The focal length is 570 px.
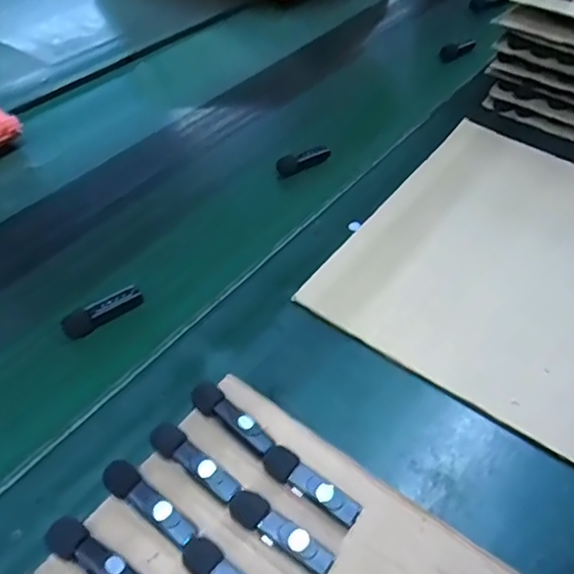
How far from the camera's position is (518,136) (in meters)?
0.662

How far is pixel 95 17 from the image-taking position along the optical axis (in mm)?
869

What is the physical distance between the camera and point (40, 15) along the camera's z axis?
2.831 ft

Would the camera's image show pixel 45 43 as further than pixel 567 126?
Yes

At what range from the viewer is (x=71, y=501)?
14.38 inches

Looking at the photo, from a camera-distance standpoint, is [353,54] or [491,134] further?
[353,54]

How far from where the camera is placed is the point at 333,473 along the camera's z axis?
0.361 meters

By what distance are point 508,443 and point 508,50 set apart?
46.8 centimetres

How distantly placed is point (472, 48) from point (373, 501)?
76.6cm

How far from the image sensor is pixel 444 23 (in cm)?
107.6

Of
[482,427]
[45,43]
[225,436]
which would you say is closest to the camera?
[225,436]

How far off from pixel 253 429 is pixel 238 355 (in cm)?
9.1

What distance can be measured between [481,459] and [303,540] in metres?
0.150

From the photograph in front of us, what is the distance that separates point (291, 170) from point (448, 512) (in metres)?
0.379

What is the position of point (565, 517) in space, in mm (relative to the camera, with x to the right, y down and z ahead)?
(182, 151, 374)

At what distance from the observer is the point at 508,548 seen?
36.3cm

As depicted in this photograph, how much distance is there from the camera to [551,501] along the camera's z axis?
0.380 meters

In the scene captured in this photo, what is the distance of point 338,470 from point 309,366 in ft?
0.308

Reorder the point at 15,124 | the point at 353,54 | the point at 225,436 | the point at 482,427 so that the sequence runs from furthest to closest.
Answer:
the point at 353,54 > the point at 15,124 > the point at 482,427 > the point at 225,436

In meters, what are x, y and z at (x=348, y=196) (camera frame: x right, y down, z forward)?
(0.065, -0.094, 0.598)

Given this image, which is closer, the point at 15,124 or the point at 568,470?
the point at 568,470

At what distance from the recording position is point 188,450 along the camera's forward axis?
35.1 cm

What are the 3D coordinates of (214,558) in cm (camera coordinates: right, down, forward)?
(-4.0, 14.8, 31.1)
